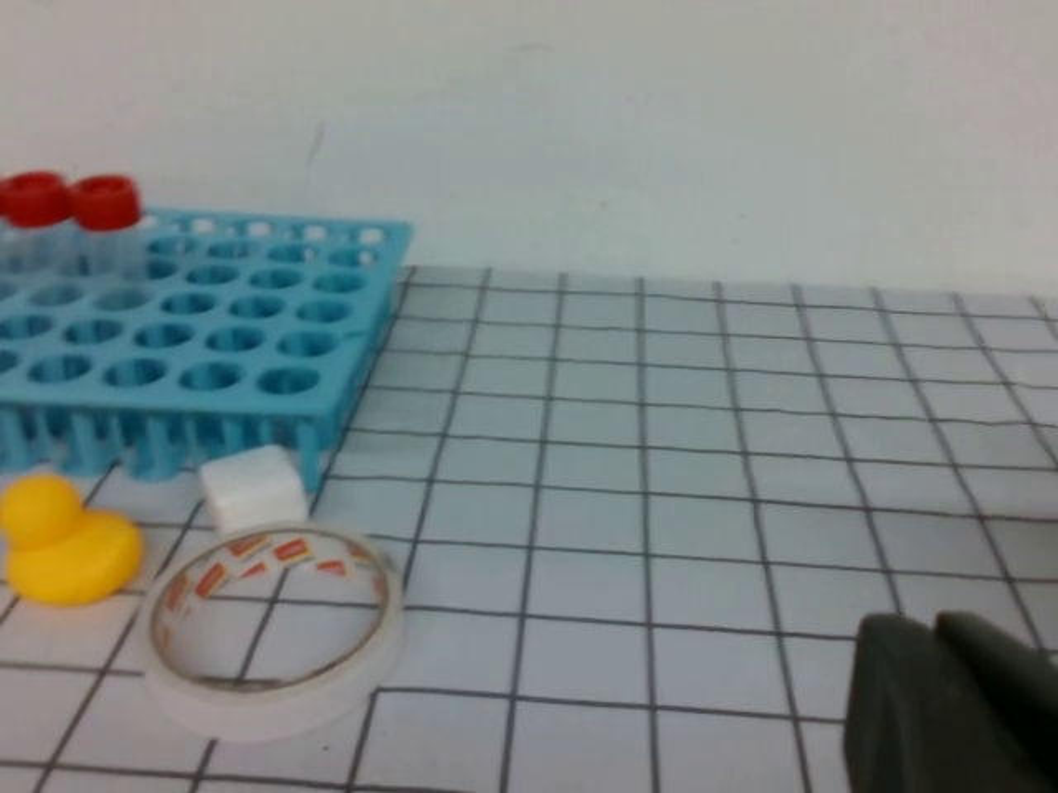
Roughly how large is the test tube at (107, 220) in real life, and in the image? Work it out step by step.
Actual size: about 4.4 cm
Opposite edges: (104, 175), (111, 272)
Size in the image = sqrt((111 - 104)^2 + (272 - 175)^2) = 97 px
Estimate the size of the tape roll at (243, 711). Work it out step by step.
Actual size: about 8.7 cm
Opposite edges: (145, 657), (403, 606)
Size in the image = sqrt((403 - 145)^2 + (657 - 606)^2) = 263 px
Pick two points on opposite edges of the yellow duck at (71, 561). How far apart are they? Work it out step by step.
Actual size: about 4.4 cm
Opposite edges: (71, 484), (71, 603)
Size in the image = 603 - 484 = 119 px
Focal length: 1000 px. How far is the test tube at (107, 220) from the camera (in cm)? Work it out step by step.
Depth = focal length * actual size / size in the image = 1000 * 4.4 / 97 = 45.4 cm
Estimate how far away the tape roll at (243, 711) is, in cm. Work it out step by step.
Depth = focal length * actual size / size in the image = 1000 * 8.7 / 263 = 33.1 cm
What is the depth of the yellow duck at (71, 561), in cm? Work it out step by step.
Depth = focal length * actual size / size in the image = 1000 * 4.4 / 119 = 37.0 cm
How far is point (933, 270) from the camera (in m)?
0.62
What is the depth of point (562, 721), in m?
0.34
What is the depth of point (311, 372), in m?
0.43
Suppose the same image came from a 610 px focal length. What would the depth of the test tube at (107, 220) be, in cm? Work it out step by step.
Depth = focal length * actual size / size in the image = 610 * 4.4 / 97 = 27.7 cm
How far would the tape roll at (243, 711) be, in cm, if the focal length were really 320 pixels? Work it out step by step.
Depth = focal length * actual size / size in the image = 320 * 8.7 / 263 = 10.6 cm
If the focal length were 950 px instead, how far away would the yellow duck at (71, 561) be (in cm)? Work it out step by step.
Depth = focal length * actual size / size in the image = 950 * 4.4 / 119 = 35.1 cm
